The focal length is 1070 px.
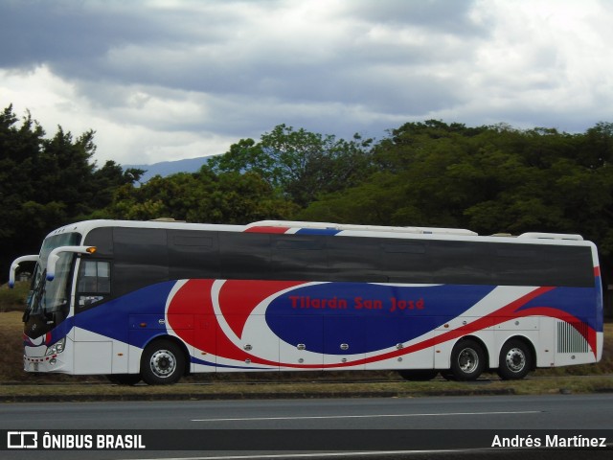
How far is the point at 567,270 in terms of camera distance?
91.2 feet

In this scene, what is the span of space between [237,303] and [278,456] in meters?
13.4

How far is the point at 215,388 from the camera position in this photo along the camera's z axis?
20.6 meters

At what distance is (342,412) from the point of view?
15.9 metres

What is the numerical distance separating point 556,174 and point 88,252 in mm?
30221

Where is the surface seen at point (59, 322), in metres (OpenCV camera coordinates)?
(-5.09, 1.91, 22.02)

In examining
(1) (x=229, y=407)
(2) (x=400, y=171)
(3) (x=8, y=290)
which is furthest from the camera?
(2) (x=400, y=171)

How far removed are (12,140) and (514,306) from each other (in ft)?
145

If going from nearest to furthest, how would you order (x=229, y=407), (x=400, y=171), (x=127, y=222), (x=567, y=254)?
(x=229, y=407), (x=127, y=222), (x=567, y=254), (x=400, y=171)

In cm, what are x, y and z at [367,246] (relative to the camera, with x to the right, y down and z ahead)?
(145, 40, 2542)

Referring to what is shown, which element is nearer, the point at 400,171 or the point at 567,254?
the point at 567,254

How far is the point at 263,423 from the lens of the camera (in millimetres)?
13953

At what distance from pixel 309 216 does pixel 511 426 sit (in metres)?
40.4

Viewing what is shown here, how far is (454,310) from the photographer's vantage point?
2625 cm

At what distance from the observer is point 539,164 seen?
165 feet

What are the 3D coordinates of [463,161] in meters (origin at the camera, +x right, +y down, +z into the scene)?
(7.23, -3.16, 49.31)

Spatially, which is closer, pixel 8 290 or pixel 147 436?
pixel 147 436

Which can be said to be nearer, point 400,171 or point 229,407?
point 229,407

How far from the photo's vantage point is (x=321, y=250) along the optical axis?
24.9 meters

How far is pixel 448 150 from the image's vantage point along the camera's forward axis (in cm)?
5084

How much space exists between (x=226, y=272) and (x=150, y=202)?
113 ft

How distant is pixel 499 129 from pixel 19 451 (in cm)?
4551

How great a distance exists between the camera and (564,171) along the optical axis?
47781 mm
